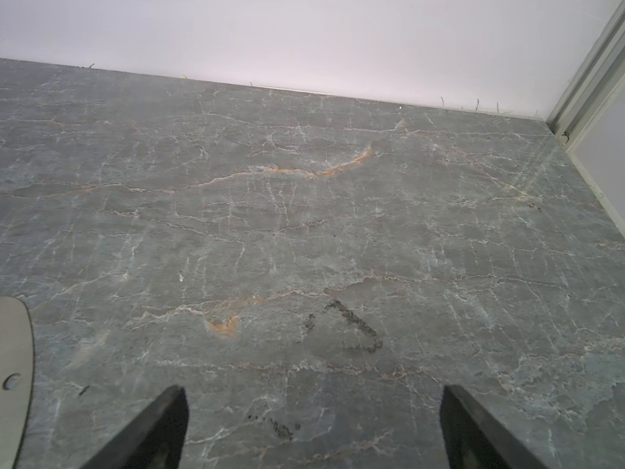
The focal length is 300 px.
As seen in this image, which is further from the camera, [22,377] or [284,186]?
[284,186]

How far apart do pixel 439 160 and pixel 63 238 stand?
335 mm

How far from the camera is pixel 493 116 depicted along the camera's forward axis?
36.8 cm

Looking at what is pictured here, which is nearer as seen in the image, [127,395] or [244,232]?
[127,395]

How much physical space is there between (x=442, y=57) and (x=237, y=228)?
1.087ft

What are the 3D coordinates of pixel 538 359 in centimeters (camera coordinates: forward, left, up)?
(18.5, -13.9, -7.2)

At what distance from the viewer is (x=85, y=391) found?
0.162 metres

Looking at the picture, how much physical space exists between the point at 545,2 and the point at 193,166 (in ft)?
1.351

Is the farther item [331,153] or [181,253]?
[331,153]

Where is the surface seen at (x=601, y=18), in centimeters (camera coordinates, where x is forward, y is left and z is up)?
(32.9, -32.1, 22.4)

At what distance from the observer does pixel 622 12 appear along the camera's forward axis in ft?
1.038

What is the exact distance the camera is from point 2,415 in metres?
0.153

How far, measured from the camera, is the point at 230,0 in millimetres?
360

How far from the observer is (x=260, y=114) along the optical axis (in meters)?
0.346

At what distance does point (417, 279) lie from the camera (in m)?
0.216

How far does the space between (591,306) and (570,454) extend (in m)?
0.102

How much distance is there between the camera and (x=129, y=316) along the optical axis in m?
0.189

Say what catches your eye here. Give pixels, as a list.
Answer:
- flat grey metal keyring holder (16,345)
